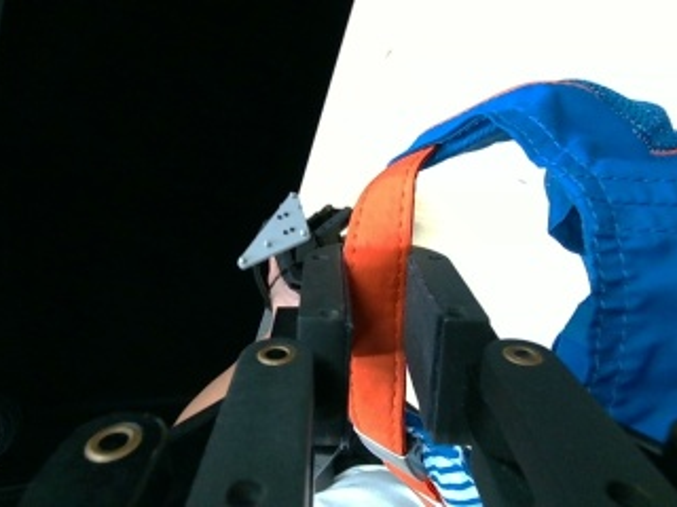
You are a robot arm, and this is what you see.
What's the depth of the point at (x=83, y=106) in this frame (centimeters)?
108.7 centimeters
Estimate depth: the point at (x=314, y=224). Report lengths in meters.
0.497 meters
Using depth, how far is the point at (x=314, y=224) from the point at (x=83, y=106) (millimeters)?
889 millimeters
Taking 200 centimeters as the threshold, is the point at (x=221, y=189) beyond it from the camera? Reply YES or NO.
NO
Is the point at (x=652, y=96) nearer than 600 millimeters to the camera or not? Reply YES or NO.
YES
